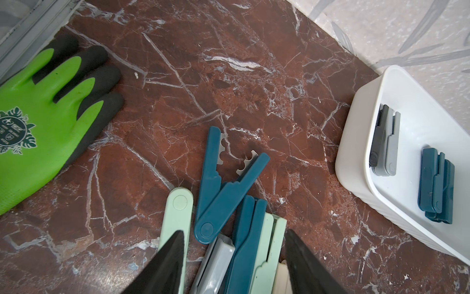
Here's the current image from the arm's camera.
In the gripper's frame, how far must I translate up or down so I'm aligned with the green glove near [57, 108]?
4 cm up

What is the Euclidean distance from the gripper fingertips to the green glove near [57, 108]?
roughly 23 cm

